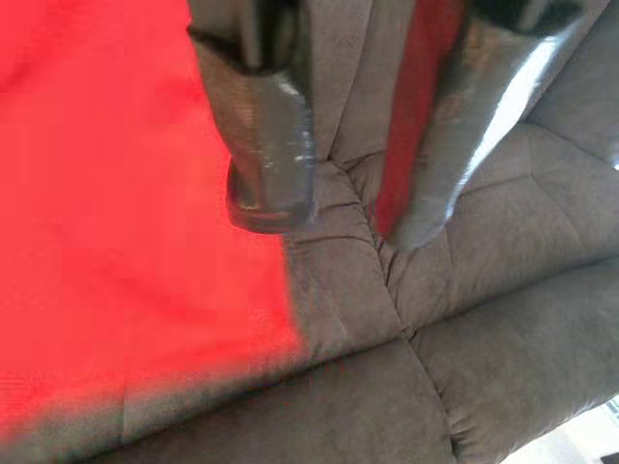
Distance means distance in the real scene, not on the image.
What distance separates the spot at (280, 439) from the spot at (560, 147)? 0.808 m
The spot at (560, 147) or the spot at (327, 380), which one's closer? the spot at (327, 380)
Checking: how far is the spot at (327, 380) from the spot at (425, 402)? 0.146 m
Looking at this photo, is the spot at (355, 281) or the spot at (280, 439) farther from where the picture was taken? the spot at (355, 281)
What's the range from the camera to the spot at (425, 402)? 0.541 m
I need to know which is nearer the camera, the spot at (568, 83) or the spot at (396, 330). the spot at (396, 330)
Determine the distance from the spot at (396, 330) to the spot at (355, 281). 0.102 m
